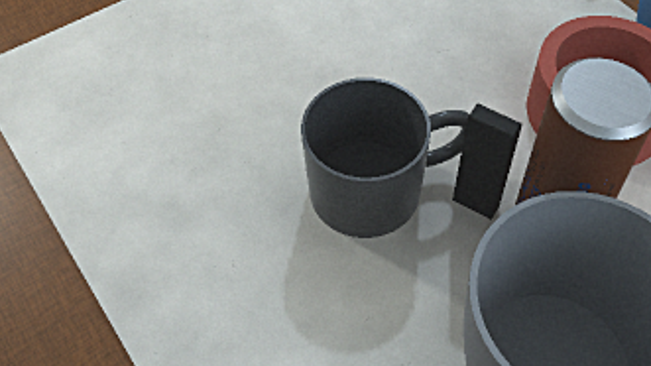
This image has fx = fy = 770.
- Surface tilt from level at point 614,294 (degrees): 82°
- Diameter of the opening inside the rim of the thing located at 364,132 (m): 0.072 metres
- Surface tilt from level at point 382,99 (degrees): 89°
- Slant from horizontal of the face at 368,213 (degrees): 88°
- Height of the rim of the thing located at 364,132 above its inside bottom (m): 0.062 metres
